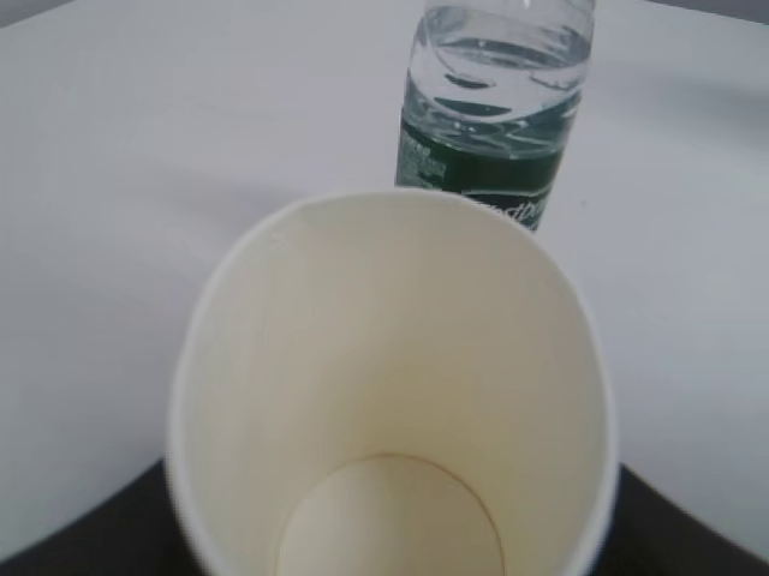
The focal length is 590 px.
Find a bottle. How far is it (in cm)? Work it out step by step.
Location: (498, 66)
Edges: (406, 81), (573, 117)
Size in pixels = sqrt((573 - 406)^2 + (117 - 81)^2) = 171 px
Actual size: about 6.0 cm
Distance = focal length * actual size / size in pixels = 590 * 6.0 / 171 = 20.7 cm
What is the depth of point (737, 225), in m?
0.320
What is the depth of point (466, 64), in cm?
19.4
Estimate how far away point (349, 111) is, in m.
0.389
